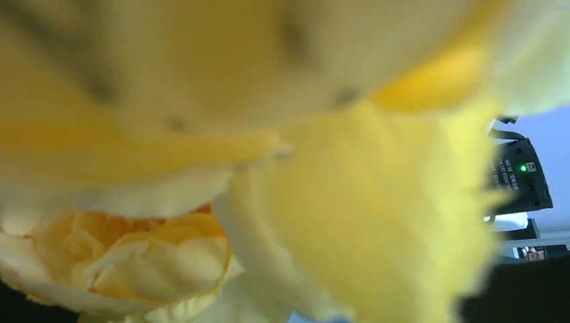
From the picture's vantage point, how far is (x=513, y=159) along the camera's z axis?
221 millimetres

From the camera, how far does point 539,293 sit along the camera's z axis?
1.73 inches

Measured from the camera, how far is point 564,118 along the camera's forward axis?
0.623 m

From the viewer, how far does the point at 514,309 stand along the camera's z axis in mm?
49

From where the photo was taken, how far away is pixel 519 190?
218mm

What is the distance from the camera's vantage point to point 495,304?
0.174 ft

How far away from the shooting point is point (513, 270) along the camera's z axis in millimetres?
46

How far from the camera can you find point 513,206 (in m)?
0.220
